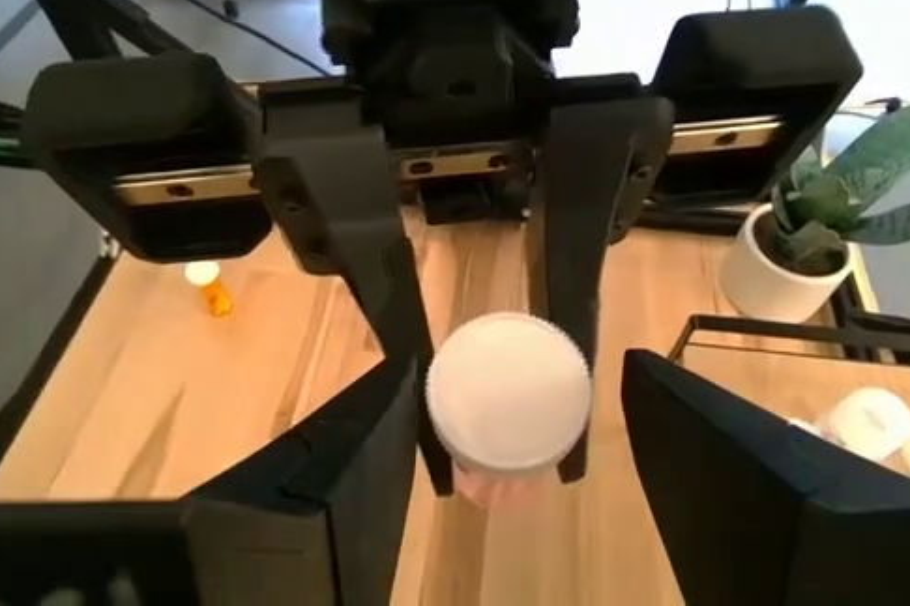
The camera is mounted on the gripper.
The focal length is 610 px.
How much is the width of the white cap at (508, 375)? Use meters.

0.029

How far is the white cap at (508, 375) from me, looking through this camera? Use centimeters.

10.5

